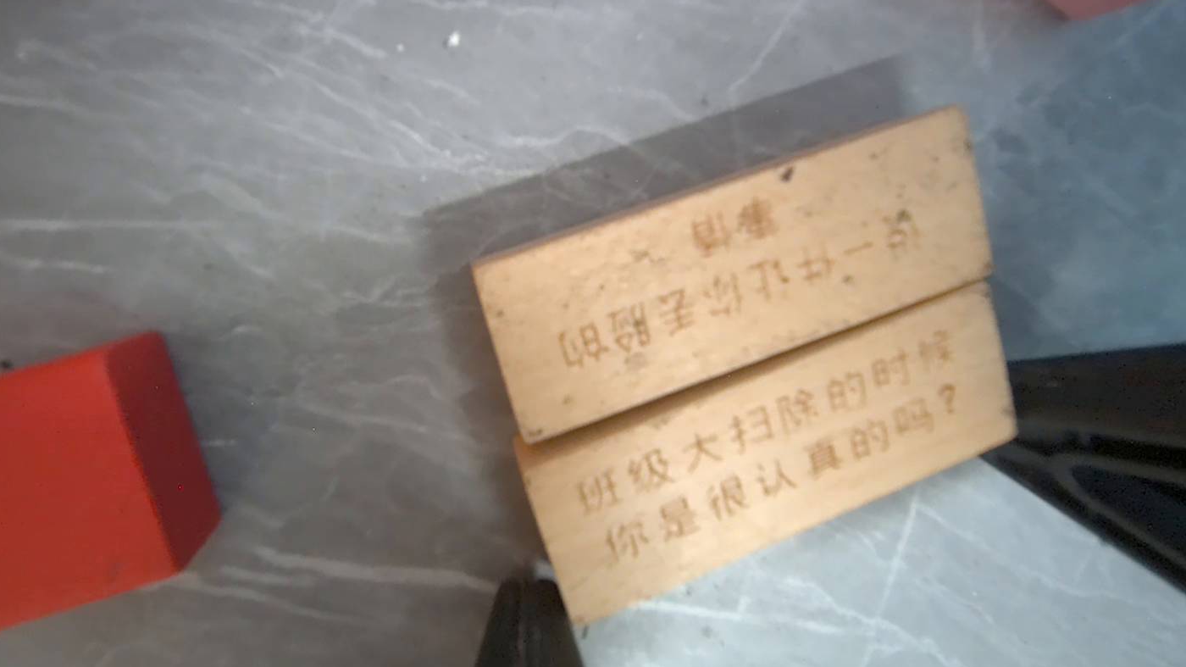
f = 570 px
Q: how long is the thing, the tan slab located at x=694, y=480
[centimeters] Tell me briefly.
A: Best guess, 7.5 cm.
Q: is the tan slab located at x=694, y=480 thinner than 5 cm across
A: Yes.
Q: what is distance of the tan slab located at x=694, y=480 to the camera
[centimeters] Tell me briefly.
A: 8.3 cm, roughly.
